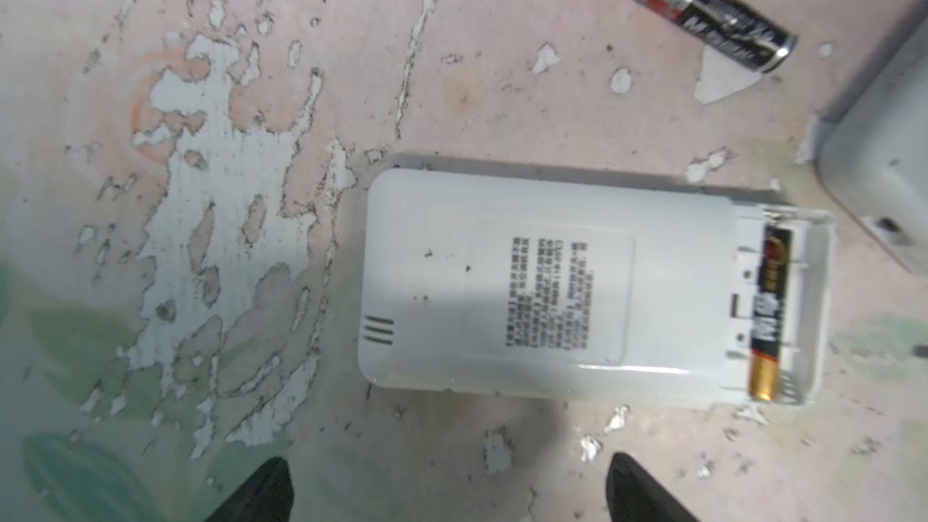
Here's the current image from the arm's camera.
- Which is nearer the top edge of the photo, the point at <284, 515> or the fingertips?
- the fingertips
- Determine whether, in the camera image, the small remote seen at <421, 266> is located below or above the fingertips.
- above
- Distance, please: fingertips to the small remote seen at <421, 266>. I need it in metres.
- 0.048 metres
